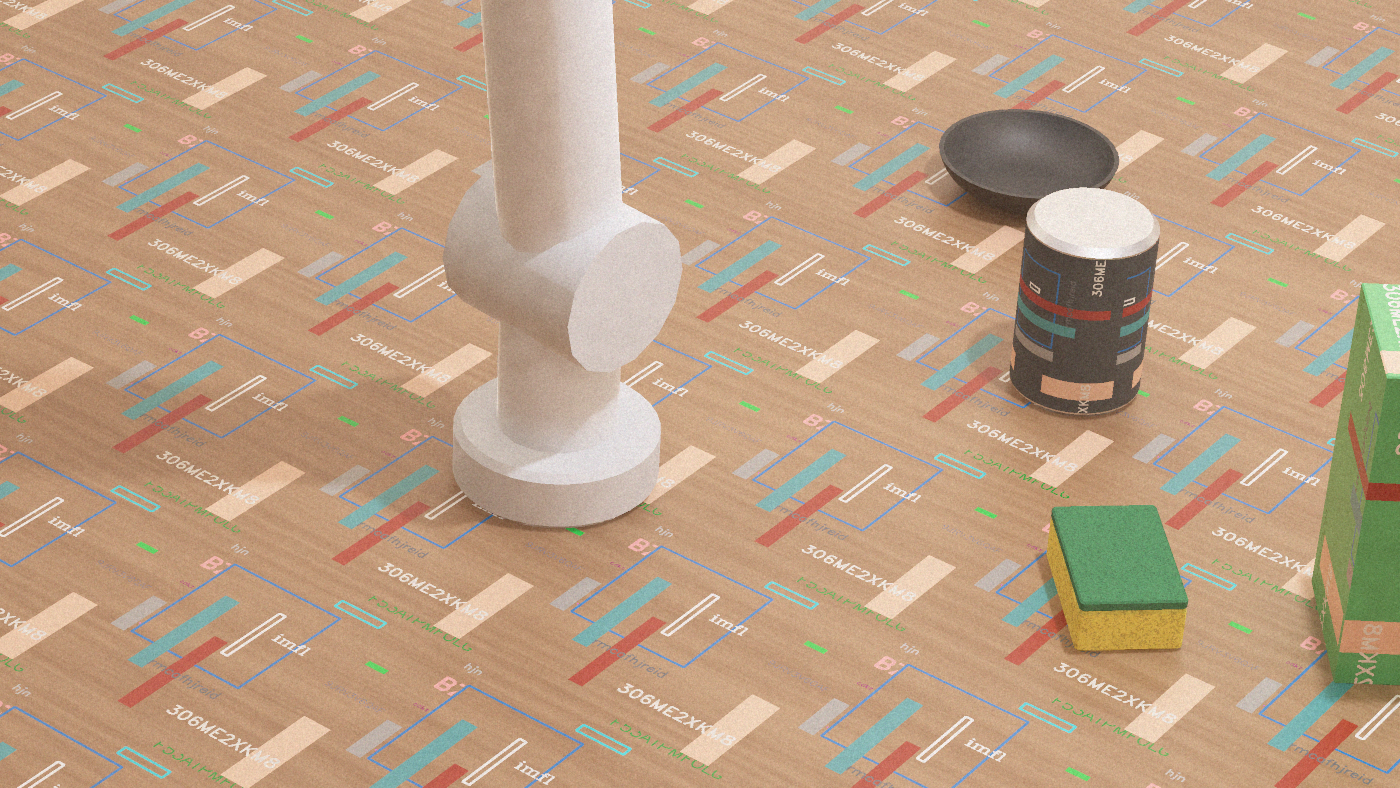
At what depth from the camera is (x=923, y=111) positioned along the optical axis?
7.970ft

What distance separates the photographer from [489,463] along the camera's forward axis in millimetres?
2015

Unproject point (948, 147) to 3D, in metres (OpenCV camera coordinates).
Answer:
(0.153, -0.151, 2.348)

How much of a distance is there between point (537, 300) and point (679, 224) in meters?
0.353

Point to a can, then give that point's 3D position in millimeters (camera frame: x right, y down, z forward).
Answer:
(1084, 301), at (211, -51, 2095)

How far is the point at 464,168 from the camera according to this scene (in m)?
2.340

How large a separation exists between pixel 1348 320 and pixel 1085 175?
0.667 feet

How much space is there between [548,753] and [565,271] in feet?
0.820

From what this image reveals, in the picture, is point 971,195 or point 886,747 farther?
point 971,195

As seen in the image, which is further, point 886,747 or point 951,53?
point 951,53

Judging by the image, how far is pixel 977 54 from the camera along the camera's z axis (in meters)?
2.498

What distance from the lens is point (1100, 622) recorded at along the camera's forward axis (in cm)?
194.6

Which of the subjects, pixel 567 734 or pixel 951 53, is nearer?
pixel 567 734

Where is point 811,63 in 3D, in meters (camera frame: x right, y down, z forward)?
(0.072, -0.214, 2.476)

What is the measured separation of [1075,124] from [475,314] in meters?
0.418

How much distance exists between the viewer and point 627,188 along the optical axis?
233.0 centimetres

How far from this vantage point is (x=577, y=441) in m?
2.021

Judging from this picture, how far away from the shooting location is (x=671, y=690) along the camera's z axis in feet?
6.275
